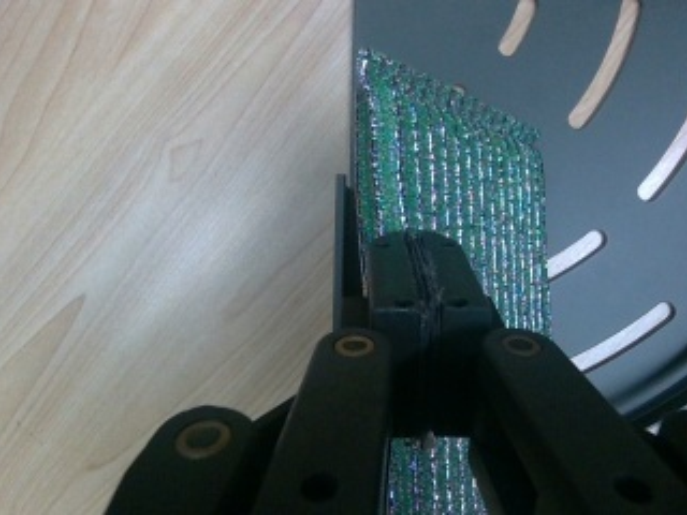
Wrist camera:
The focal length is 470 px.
1. Range to the sponge @ 460,194? Roughly is fine.
14 centimetres
2. What's the range from the camera to the point at 660,310? Roughly is fine.
18 centimetres
3. Give the depth of the tray @ 621,151 relative to the camera. Roughly is fine.
18 centimetres
